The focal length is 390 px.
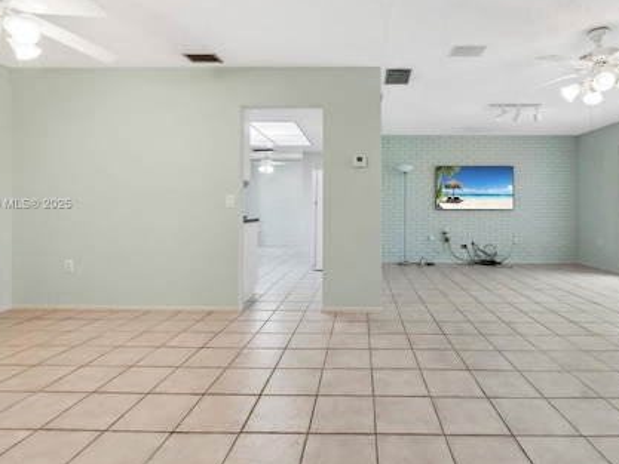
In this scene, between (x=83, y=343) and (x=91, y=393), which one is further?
(x=83, y=343)

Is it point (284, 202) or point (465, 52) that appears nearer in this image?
point (465, 52)

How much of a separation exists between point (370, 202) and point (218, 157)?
5.83ft

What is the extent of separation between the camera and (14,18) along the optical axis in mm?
2516

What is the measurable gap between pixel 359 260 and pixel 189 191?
2064mm

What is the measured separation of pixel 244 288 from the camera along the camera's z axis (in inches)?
183

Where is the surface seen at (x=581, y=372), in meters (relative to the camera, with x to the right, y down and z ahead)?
(1.91, 0.98, 2.57)

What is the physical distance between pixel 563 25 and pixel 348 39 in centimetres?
185

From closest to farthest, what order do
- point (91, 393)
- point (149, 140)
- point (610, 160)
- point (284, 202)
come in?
point (91, 393) < point (149, 140) < point (610, 160) < point (284, 202)

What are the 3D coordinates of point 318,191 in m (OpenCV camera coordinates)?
(0.22, -0.78, 7.28)

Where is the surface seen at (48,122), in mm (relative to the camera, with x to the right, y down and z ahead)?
(-2897, -1266, 4684)

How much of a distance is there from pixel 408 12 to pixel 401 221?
5729mm

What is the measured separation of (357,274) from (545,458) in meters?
2.67

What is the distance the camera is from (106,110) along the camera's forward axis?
15.1 feet

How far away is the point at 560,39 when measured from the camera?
3.14 meters

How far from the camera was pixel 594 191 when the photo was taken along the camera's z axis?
278 inches

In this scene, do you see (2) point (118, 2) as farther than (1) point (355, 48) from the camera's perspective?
No

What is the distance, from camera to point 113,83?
455 cm

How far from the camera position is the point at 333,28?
3261 millimetres

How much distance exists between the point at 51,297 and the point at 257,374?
126 inches

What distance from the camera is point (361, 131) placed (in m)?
4.17

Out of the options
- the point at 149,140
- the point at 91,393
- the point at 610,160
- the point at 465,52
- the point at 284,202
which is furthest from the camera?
the point at 284,202

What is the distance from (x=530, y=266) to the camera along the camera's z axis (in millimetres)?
7528
